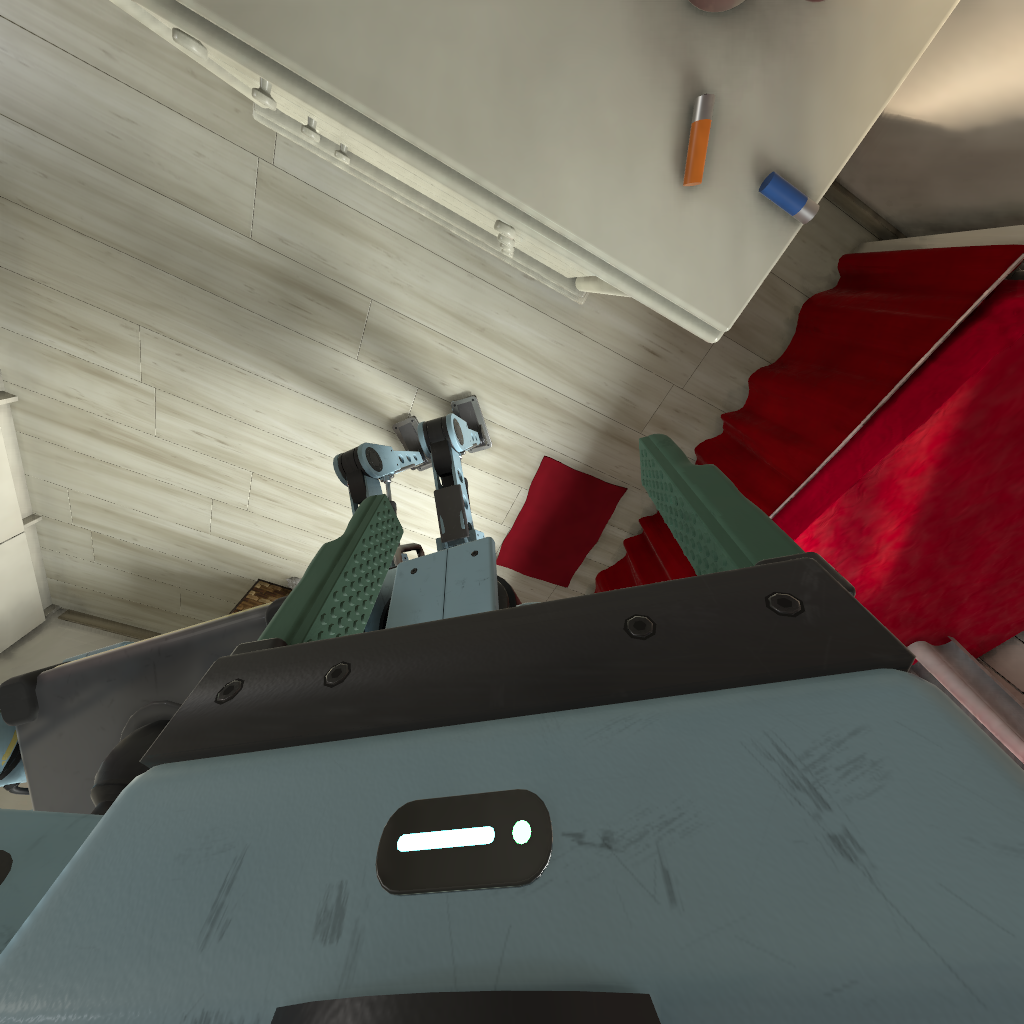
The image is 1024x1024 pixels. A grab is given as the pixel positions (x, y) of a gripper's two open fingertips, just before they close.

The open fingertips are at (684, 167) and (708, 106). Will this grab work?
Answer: No

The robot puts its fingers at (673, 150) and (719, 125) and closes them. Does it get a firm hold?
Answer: Yes

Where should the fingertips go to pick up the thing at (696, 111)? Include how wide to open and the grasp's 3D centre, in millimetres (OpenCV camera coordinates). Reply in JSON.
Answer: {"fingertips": [[672, 148], [717, 143]], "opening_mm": 34, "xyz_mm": [143, -286, 296]}

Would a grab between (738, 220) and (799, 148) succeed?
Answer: Yes

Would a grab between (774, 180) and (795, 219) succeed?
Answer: No

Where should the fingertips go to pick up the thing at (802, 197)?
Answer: [[767, 224], [804, 175]]

